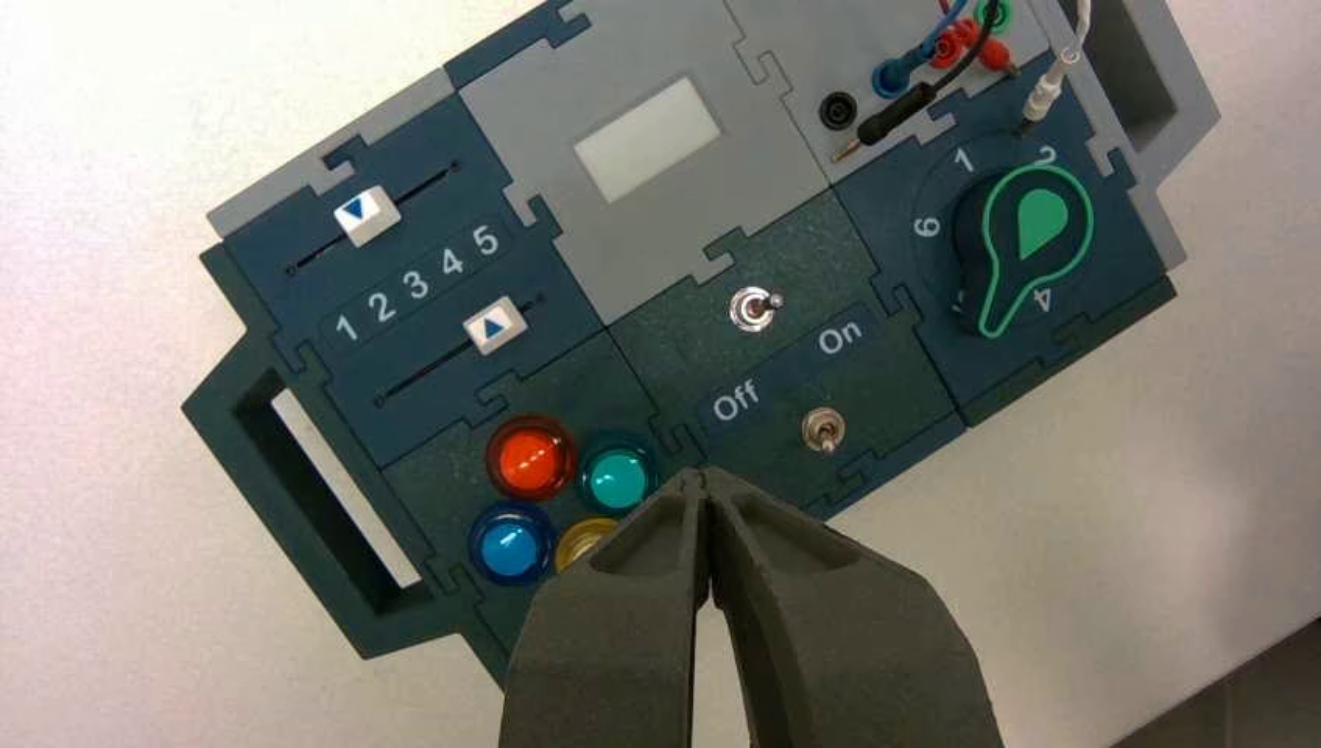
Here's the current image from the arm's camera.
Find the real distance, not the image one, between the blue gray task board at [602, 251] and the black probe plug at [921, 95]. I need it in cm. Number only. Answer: 11.9
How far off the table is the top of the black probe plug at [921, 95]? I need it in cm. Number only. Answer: 12.0
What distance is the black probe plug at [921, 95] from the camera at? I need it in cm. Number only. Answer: 21.8
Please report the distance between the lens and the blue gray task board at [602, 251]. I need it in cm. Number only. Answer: 24.8
